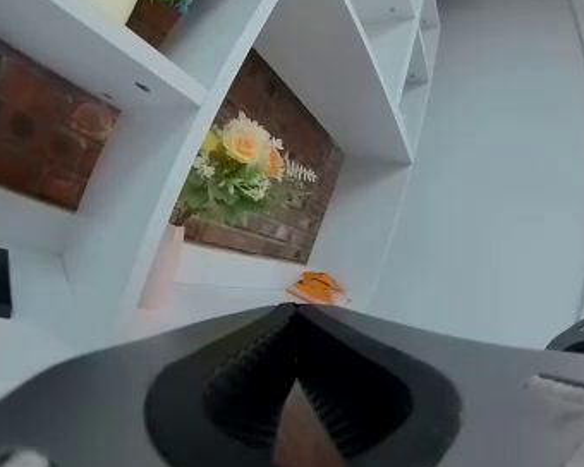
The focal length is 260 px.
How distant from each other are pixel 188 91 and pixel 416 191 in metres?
1.04

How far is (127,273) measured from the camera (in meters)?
0.18

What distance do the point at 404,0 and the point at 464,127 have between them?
68.3 centimetres

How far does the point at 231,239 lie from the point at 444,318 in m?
0.81

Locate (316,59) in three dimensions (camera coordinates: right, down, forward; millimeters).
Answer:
(49, -338, 430)

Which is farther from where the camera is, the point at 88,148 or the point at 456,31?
the point at 456,31

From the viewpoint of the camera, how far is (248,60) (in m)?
0.53

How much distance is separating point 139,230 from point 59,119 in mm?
316

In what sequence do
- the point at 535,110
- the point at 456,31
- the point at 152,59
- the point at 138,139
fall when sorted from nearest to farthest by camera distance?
the point at 152,59 < the point at 138,139 < the point at 535,110 < the point at 456,31

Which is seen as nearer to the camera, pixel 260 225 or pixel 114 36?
pixel 114 36

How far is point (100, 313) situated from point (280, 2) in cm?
47.2

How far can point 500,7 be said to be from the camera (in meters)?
0.86

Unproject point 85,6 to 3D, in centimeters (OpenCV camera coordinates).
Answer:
(-12.6, -12.6, 9.1)

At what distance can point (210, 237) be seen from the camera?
0.64 metres

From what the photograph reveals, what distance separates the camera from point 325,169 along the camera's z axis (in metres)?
0.97

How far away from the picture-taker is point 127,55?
12.6cm

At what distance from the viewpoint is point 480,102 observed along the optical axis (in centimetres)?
91.1

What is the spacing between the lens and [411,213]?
1013 millimetres

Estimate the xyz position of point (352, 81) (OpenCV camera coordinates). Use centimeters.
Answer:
(12.7, -30.9, 46.2)

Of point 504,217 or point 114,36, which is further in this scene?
point 504,217

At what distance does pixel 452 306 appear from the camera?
0.88 meters

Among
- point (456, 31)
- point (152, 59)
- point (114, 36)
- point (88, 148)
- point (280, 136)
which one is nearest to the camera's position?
point (114, 36)

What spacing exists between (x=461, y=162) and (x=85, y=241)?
1.20 metres
